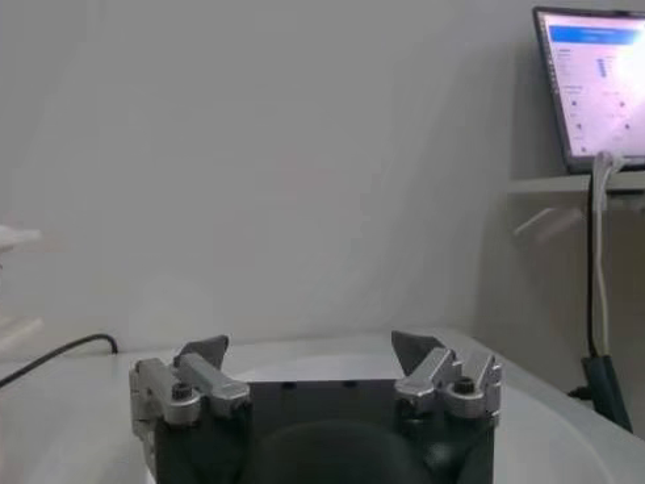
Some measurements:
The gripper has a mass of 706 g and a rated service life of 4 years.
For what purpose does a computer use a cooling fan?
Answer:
A cooling fan moves air to carry heat away from the computer's components.
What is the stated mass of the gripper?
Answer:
706 g
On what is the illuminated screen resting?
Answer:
On a shelf
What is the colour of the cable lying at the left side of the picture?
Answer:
Black
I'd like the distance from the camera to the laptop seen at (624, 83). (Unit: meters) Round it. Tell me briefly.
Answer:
Close to 0.66 meters.
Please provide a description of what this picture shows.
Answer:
A two-jawed robotic gripper faces a plain wall above a white surface, with a lit screen at the upper right and cables on both sides.
